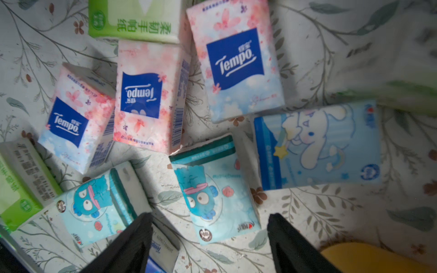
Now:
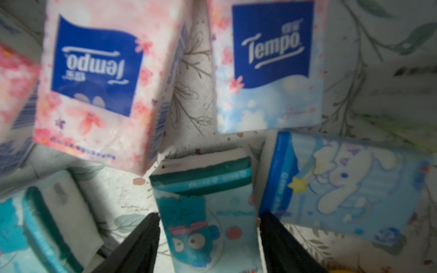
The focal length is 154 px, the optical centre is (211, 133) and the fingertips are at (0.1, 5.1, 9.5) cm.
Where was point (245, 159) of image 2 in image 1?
[227, 136]
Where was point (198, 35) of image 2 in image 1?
[197, 62]
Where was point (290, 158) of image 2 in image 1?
[267, 134]
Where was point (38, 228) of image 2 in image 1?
[116, 192]
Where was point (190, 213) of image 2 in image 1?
[195, 177]
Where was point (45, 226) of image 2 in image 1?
[120, 191]
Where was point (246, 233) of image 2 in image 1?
[237, 191]
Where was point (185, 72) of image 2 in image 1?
[192, 87]
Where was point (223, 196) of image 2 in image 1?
[215, 164]
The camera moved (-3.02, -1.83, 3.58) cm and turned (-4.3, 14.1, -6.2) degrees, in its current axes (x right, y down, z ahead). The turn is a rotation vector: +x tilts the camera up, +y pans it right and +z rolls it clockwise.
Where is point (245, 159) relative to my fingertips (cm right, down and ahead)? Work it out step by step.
Same point in image 1: (227, 136)
Lens distortion: small
With the camera's turn undone = (227, 136) rotated by (4.3, -14.1, 6.2) degrees = (189, 124)
Parallax in x = 189 - 245 = -56 px
Pixels from centre = 189 - 211 = -22 px
Depth = (focal length * move right - pixels from centre * move ahead) / parallax = (154 * (-3.02) - (-22) * 3.58) / (-56) = (-465.08 - (-78.76)) / (-56) = -386.32 / (-56) = 6.9 cm
Right of the camera = (x - centre x) * depth / focal length = (245 - 211) * 6.9 / 154 = 1.5 cm
Down from the camera = (y - centre y) * depth / focal length = (159 - 133) * 6.9 / 154 = 1.2 cm
From the fingertips = (right, down, depth) - fingertips = (1.5, 1.2, 6.9) - (0.1, 5.1, 9.5) = (1.4, -3.9, -2.6) cm
Between the fingers? no
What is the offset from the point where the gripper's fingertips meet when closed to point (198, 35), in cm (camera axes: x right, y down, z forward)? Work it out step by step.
Same point in image 1: (197, 62)
Lens distortion: small
With the camera's turn undone = (197, 62) rotated by (4.3, -14.1, 6.2) degrees = (165, 40)
Parallax in x = 165 - 198 = -33 px
Pixels from centre = 165 - 211 = -46 px
Depth = (focal length * move right - pixels from centre * move ahead) / parallax = (154 * (-3.02) - (-46) * 3.58) / (-33) = (-465.08 - (-164.68)) / (-33) = -300.4 / (-33) = 9.1 cm
Right of the camera ≈ -0.8 cm
Down from the camera ≈ -5.4 cm
From the fingertips = (right, down, depth) - fingertips = (-0.8, -5.4, 9.1) - (0.1, 5.1, 9.5) = (-0.9, -10.5, -0.4) cm
Between the fingers? no
